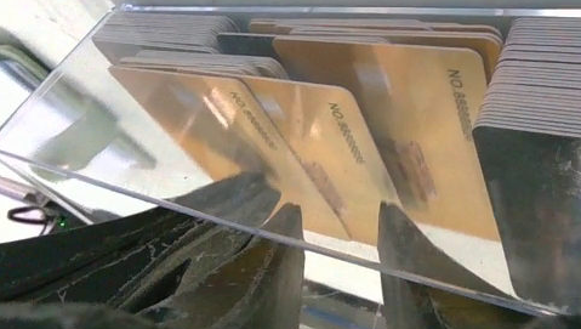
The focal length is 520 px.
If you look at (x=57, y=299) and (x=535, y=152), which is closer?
(x=535, y=152)

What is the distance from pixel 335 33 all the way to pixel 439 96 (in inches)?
1.17

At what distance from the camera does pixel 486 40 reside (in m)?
0.100

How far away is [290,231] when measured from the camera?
11.8cm

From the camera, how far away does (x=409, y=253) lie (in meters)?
0.102

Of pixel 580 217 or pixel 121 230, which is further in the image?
pixel 121 230

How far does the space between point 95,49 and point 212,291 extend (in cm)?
11.3

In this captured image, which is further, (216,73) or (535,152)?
(216,73)

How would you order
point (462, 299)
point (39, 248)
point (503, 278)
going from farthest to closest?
point (39, 248) → point (503, 278) → point (462, 299)

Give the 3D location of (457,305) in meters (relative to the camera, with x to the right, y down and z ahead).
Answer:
(0.025, 0.021, 0.076)

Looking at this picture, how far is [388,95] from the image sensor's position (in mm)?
117

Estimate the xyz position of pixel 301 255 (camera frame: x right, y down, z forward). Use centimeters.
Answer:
(0.3, 2.1, 12.4)

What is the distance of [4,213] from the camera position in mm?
892

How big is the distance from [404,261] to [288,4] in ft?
0.252

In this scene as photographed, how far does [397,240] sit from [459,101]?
0.033 metres

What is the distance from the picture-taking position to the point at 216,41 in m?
0.144

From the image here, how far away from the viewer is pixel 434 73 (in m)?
0.109

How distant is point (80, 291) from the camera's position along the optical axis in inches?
5.51

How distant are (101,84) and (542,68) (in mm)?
124

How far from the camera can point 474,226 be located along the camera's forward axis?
105mm

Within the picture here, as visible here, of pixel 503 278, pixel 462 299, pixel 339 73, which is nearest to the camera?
pixel 462 299

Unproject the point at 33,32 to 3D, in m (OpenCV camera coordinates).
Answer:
(-0.112, -0.058, 0.240)

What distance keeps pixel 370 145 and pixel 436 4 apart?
0.035 m
